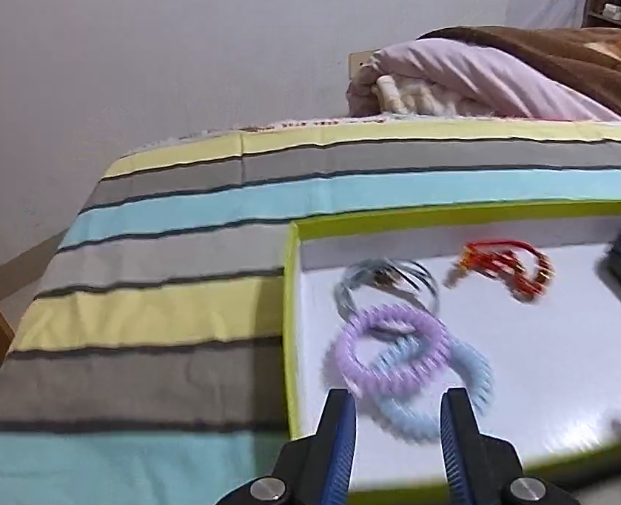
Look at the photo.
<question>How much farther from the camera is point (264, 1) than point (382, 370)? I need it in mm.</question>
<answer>937 millimetres.</answer>
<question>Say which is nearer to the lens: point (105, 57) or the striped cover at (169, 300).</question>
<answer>That would be the striped cover at (169, 300).</answer>
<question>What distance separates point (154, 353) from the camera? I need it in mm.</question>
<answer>It's about 229 millimetres away.</answer>
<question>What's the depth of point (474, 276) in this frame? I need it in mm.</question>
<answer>Point (474, 276) sits about 248 millimetres away.</answer>
